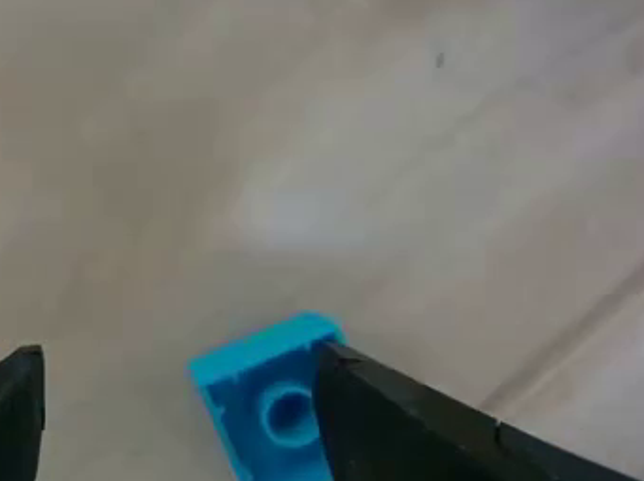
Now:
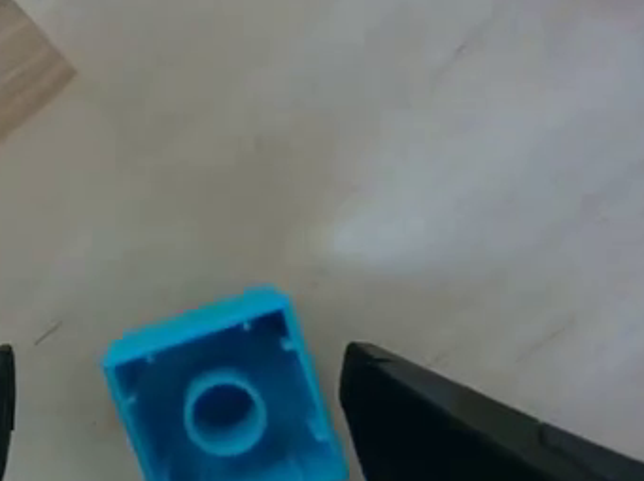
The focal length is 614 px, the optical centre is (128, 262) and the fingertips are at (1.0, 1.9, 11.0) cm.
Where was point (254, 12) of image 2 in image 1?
[134, 23]
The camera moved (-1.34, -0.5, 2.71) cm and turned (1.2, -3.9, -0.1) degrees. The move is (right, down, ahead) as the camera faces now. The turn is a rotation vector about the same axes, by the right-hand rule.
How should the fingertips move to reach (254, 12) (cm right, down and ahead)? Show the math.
Same point in image 1: (134, 23)
Lens distortion: small
Corrected for the turn = (134, 23) rotated by (-1.2, 3.9, 0.1) degrees = (176, 37)
Parallax in x = 176 − 254 = -78 px
Pixels from centre = 176 − 128 = 48 px
Depth = (focal length × move right − pixels from centre × move ahead) ÷ parallax = (614 × (-1.34) − 48 × 2.71) ÷ (-78) = (-822.76 − 130.08) ÷ (-78) = -952.84 ÷ (-78) = 12.2 cm
Right of the camera = (x − centre x) × depth ÷ focal length = (254 − 128) × 12.2 ÷ 614 = 2.5 cm
Down from the camera = (y − centre y) × depth ÷ focal length = (12 − 262) × 12.2 ÷ 614 = -5.0 cm
Offset = (right, down, depth) − fingertips = (2.5, -5.0, 12.2) − (1.0, 1.9, 11.0) = (1.5, -6.9, 1.2) cm
Is that point where the fingertips would close? no
